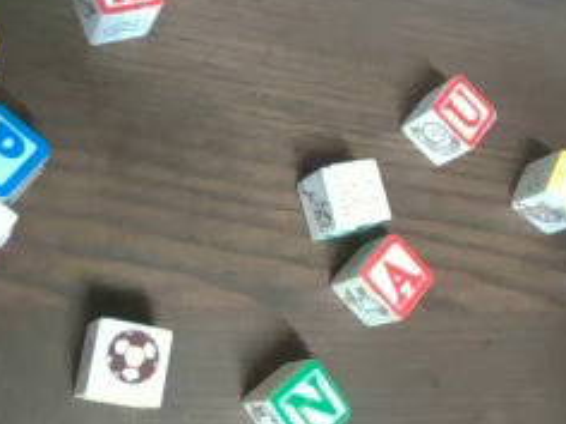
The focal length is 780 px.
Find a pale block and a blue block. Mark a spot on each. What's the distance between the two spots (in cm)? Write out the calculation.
Pale block: at (128, 348), depth ~ 30.5 cm
Blue block: at (1, 149), depth ~ 30.7 cm
Gap across the image ~ 9.3 cm
Depth gap = 30.7 - 30.5 = 0.2 cm
Total distance = sqrt(gap across the image**2 + depth gap**2) = sqrt(9.3**2 + 0.2**2) = 9.3 cm
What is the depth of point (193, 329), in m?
0.348
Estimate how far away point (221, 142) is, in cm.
37.8
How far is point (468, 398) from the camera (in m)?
0.390
